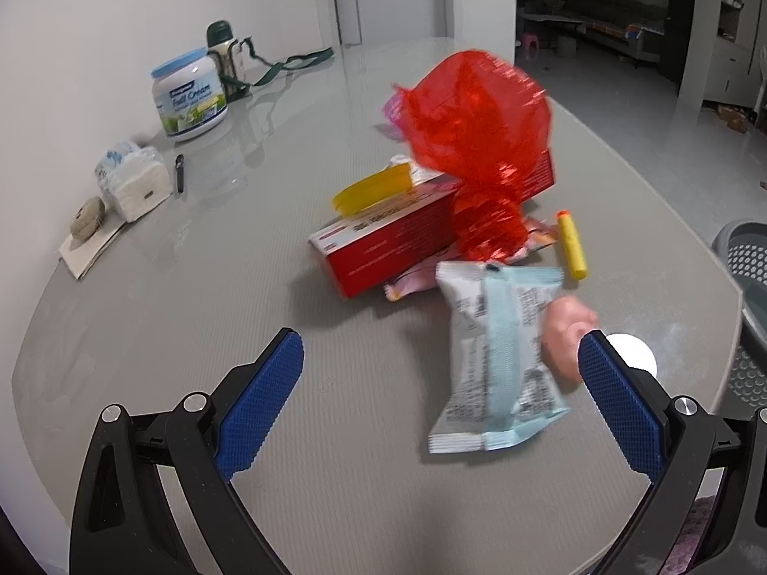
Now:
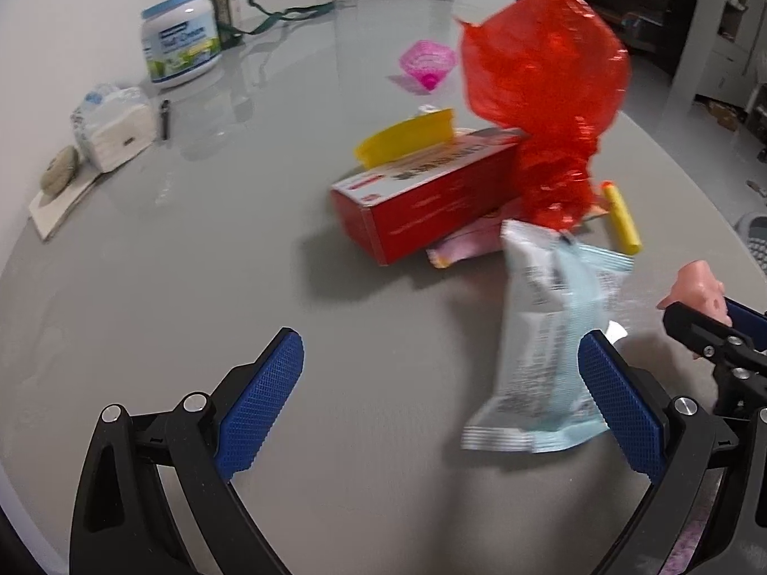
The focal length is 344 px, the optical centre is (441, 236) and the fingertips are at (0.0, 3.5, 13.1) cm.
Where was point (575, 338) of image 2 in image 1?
[498, 354]
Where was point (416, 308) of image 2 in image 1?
[377, 335]
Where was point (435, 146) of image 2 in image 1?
[395, 196]
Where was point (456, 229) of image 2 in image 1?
[408, 267]
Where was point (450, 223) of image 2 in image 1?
[402, 263]
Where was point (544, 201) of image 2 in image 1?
[474, 240]
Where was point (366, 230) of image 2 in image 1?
[329, 273]
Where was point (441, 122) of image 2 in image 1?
[398, 175]
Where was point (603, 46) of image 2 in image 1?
[517, 94]
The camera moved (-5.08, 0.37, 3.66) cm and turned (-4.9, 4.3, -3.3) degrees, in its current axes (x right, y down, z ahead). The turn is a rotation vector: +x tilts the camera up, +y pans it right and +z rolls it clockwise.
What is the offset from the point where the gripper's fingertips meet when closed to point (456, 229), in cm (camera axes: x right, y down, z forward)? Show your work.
Match in image 1: (408, 267)
Lens distortion: small
With the camera's turn undone = (408, 267) rotated by (4.9, -4.3, 3.3) degrees = (381, 235)
Shift in x = 381 - 456 = -75 px
Pixels from centre = 381 - 441 = -60 px
Depth = (focal length * move right - pixels from centre * move ahead) / shift = (344 * (-5.08) - (-60) * 3.66) / (-75) = (-1747.52 - (-219.6)) / (-75) = -1527.92 / (-75) = 20.4 cm
Right of the camera = (x - centre x) * depth / focal length = (456 - 441) * 20.4 / 344 = 0.9 cm
Down from the camera = (y - centre y) * depth / focal length = (229 - 236) * 20.4 / 344 = -0.4 cm
Offset = (right, down, depth) - fingertips = (0.9, -0.4, 20.4) - (0.0, 3.5, 13.1) = (0.9, -3.9, 7.3) cm
Between the fingers? no
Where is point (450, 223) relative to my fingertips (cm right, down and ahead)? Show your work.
Match in image 1: (402, 263)
Lens distortion: small
With the camera's turn undone = (402, 263) rotated by (4.9, -4.3, 3.3) degrees = (375, 231)
Shift in x = 375 - 450 = -75 px
Pixels from centre = 375 - 441 = -66 px
Depth = (focal length * move right - pixels from centre * move ahead) / shift = (344 * (-5.08) - (-66) * 3.66) / (-75) = (-1747.52 - (-241.56)) / (-75) = -1505.96 / (-75) = 20.1 cm
Right of the camera = (x - centre x) * depth / focal length = (450 - 441) * 20.1 / 344 = 0.5 cm
Down from the camera = (y - centre y) * depth / focal length = (223 - 236) * 20.1 / 344 = -0.8 cm
Offset = (right, down, depth) - fingertips = (0.5, -0.8, 20.1) - (0.0, 3.5, 13.1) = (0.5, -4.3, 7.0) cm
Between the fingers? no
